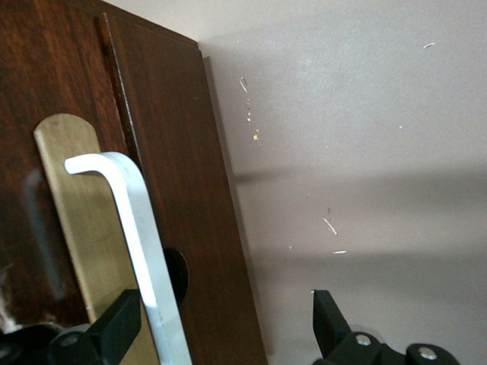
the white handle at (122, 174) distance from fingertips: 9 centimeters
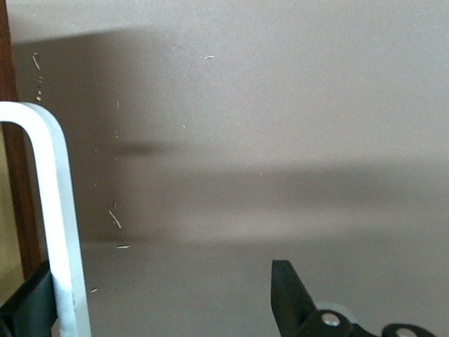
the white handle at (41, 126) distance from fingertips: 9 centimeters
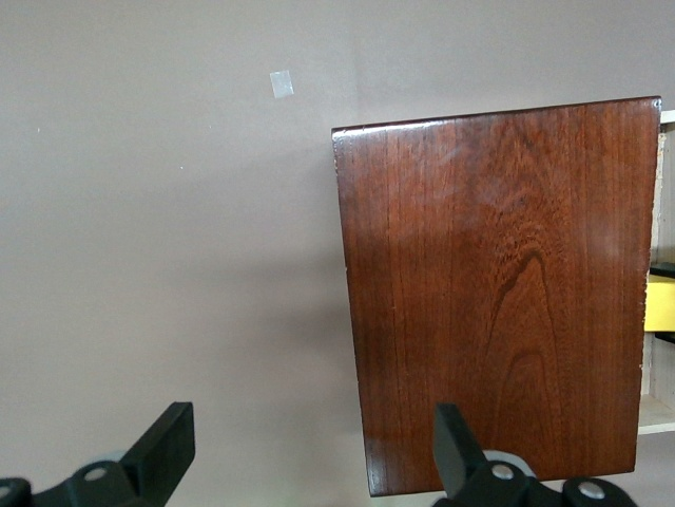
the yellow block at (659, 319) distance from fingertips: 39 centimeters
